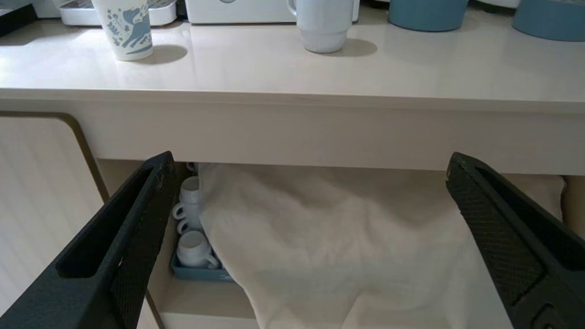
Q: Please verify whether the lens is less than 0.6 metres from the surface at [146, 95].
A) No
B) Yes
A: B
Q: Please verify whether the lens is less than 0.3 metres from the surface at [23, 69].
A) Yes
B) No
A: B
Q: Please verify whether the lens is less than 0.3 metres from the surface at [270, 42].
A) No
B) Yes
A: A
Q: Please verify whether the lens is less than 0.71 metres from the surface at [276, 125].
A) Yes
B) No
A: A
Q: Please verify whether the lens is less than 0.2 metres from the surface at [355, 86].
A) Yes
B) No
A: B
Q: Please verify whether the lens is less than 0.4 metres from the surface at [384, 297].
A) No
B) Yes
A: A
